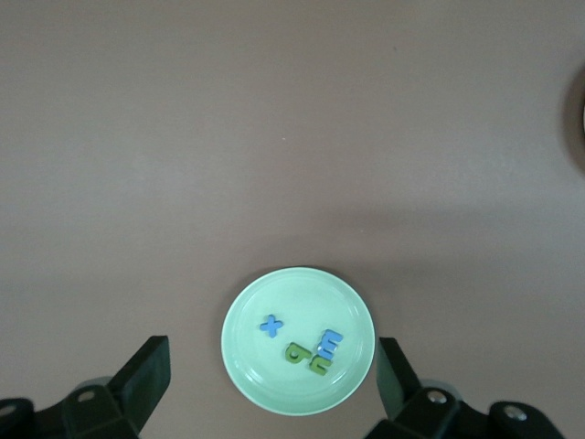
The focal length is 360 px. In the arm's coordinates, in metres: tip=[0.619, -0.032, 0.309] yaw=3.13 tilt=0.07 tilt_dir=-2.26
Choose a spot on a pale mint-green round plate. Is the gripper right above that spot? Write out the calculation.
Pale mint-green round plate: at (309, 301)
Spot straight below the gripper: (278, 261)
Gap right in the picture ≈ 0.041 m
Gap up in the picture ≈ -0.056 m
Picture right, in the arm's axes = (cos(yaw), sin(yaw)) = (cos(3.13), sin(3.13)) = (-1.000, 0.012)
Picture up, in the arm's axes = (-sin(yaw), cos(yaw)) = (-0.012, -1.000)
Move = gap right × picture right + gap up × picture up = 0.041 × (-1.000, 0.012) + (-0.056) × (-0.012, -1.000) = (-0.040, 0.056) m
Goal = tip + move = (0.619, -0.032) + (-0.040, 0.056) = (0.579, 0.024) m
Length of the move = √((-0.040)² + 0.056²) = 0.069 m
Lined up (within 0.02 m)? 0.069 ≥ 0.02, so no
